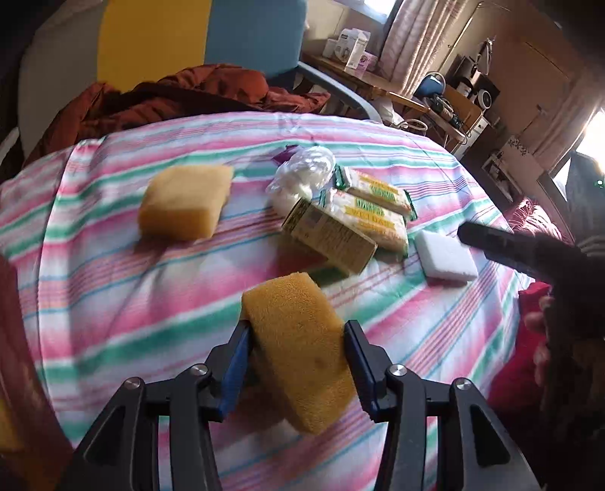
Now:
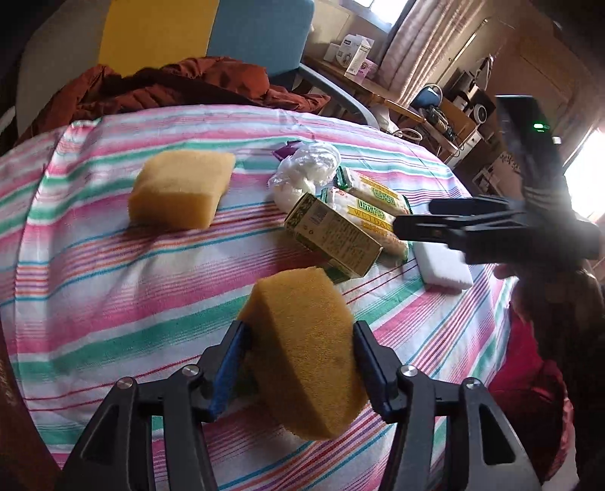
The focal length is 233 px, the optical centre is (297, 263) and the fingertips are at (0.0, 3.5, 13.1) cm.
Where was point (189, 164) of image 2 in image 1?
[191, 179]
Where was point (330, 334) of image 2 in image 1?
[312, 337]
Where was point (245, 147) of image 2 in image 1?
[245, 155]
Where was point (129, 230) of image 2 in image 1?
[140, 243]
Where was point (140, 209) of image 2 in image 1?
[149, 225]
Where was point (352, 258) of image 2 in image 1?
[347, 258]
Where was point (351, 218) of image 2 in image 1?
[348, 218]
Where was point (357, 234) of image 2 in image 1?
[350, 235]
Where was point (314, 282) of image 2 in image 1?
[298, 288]
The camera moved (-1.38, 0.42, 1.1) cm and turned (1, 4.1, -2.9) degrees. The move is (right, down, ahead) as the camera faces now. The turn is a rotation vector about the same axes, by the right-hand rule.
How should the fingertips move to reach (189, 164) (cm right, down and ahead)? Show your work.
In image 1: (191, 179)
Lens distortion: too large to triangulate
Depth by eye: about 13.9 cm
Right of the camera: about -7.5 cm
Down from the camera: about -6.9 cm
Offset = (right, down, depth) - fingertips = (-7.5, -6.9, 13.9) - (0.0, 3.5, 13.1) = (-7.5, -10.4, 0.8) cm
Would the fingertips close on that exact spot? no
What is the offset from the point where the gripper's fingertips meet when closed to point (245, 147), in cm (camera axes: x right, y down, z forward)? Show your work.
In image 1: (245, 155)
Lens distortion: too large to triangulate
Depth by eye: about 23.1 cm
Right of the camera: about -5.8 cm
Down from the camera: about -12.9 cm
Offset = (right, down, depth) - fingertips = (-5.8, -12.9, 23.1) - (0.0, 3.5, 13.1) = (-5.8, -16.4, 10.0) cm
Would the fingertips close on that exact spot? no
